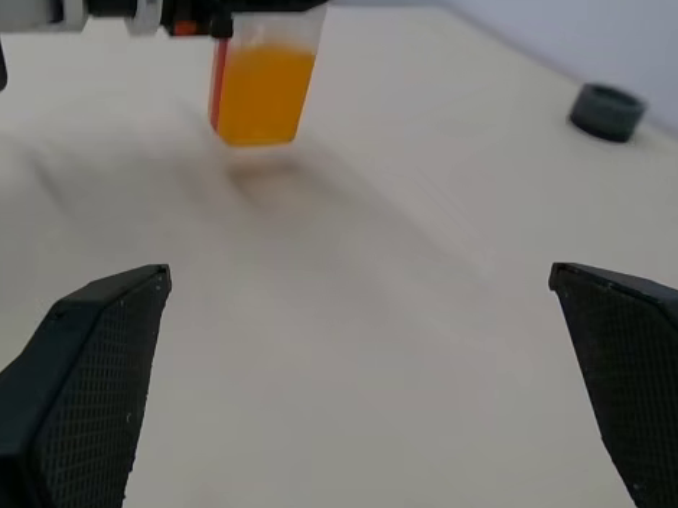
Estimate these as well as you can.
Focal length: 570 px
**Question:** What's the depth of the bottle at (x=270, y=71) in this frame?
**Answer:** Estimated at 31.9 centimetres.

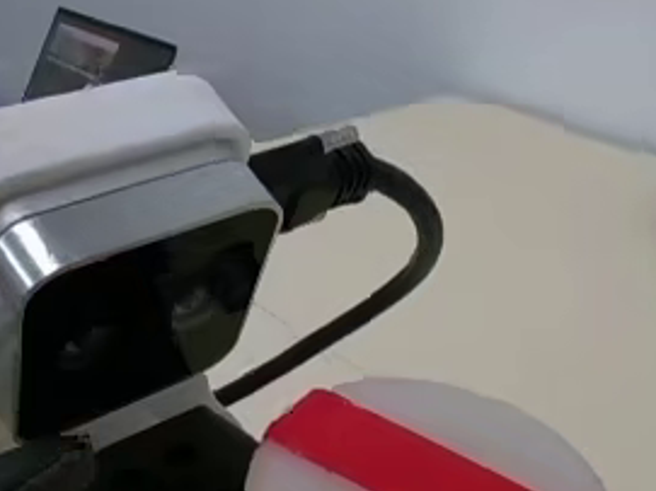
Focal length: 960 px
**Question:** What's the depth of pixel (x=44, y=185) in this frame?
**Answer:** Estimated at 12.4 centimetres.

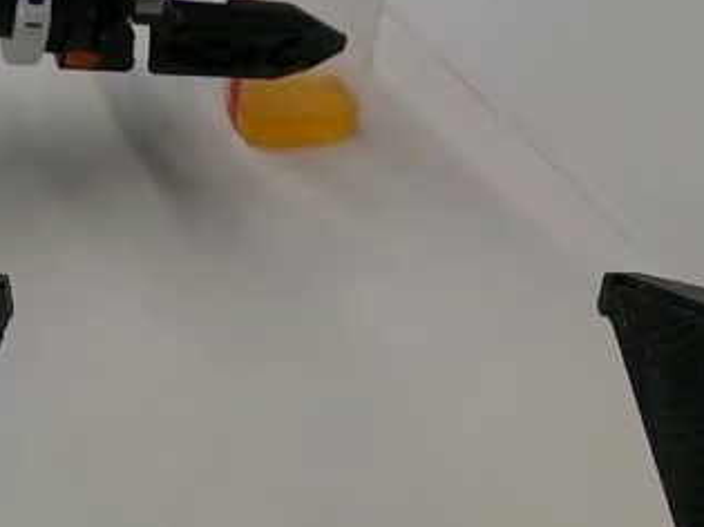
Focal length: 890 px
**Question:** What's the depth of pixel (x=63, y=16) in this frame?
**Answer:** Estimated at 30.0 centimetres.

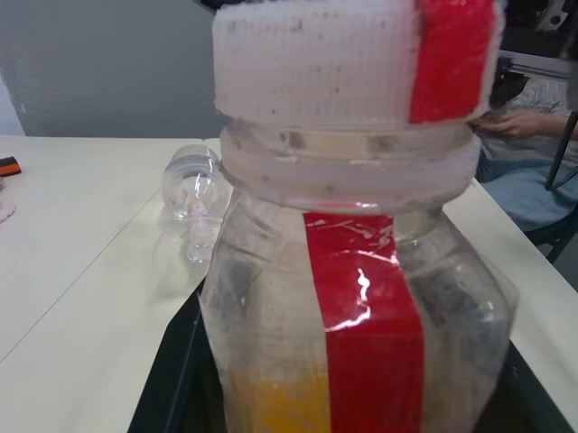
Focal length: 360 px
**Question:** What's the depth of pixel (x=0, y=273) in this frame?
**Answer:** Estimated at 31.1 centimetres.

